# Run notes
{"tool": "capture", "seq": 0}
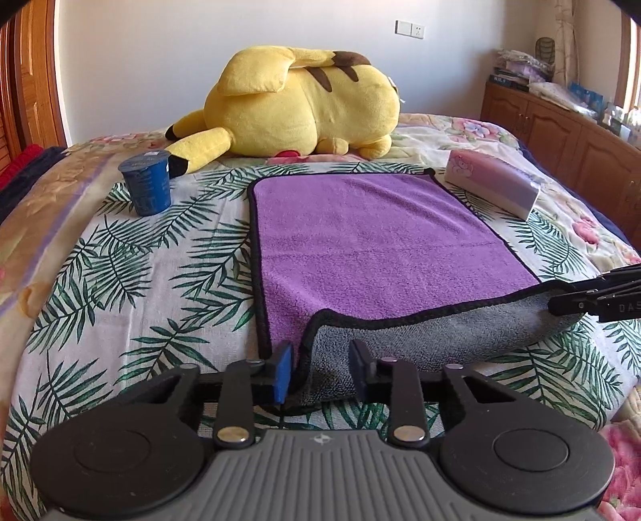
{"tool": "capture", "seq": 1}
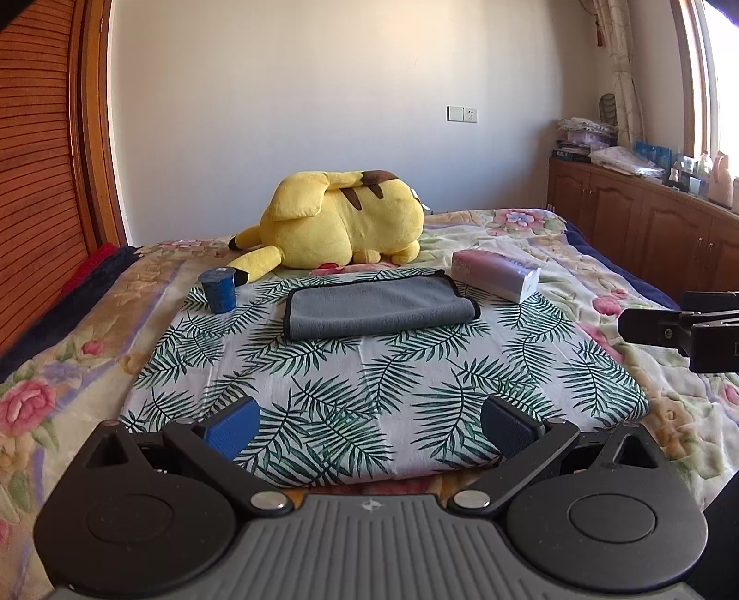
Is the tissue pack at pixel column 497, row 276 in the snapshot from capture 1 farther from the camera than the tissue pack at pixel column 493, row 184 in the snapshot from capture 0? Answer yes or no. Yes
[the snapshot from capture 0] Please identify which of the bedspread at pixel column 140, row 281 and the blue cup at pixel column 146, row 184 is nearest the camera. bedspread
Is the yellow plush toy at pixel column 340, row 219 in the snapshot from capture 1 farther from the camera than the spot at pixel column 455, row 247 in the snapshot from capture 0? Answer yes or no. Yes
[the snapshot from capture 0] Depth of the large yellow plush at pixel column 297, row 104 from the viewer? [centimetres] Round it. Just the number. 46
